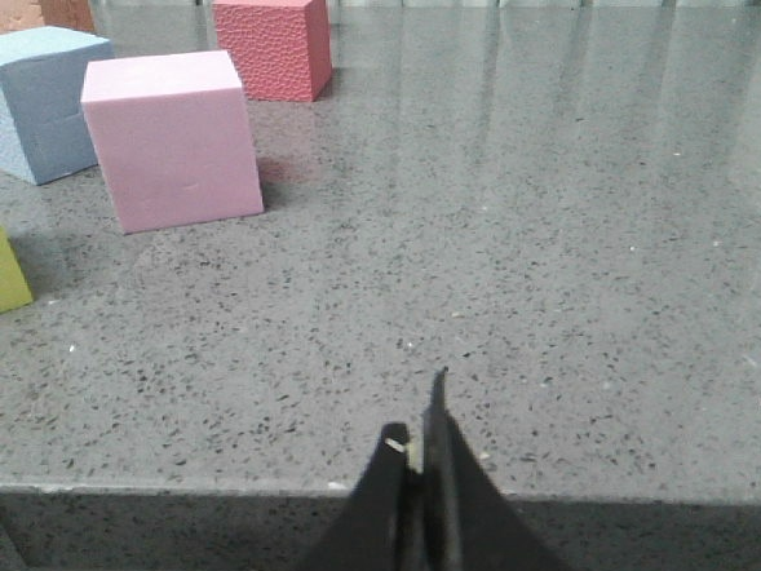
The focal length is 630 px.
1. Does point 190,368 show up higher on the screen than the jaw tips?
Yep.
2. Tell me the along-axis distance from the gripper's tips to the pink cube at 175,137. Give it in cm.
17.5 cm.
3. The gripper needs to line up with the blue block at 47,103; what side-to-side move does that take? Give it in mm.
Left: 184 mm.
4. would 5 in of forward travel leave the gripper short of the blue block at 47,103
Yep.
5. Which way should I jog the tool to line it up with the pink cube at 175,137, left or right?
Left.
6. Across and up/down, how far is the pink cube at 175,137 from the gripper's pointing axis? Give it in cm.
Left: 10.2 cm, up: 3.9 cm.
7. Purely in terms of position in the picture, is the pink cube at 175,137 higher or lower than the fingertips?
Higher.
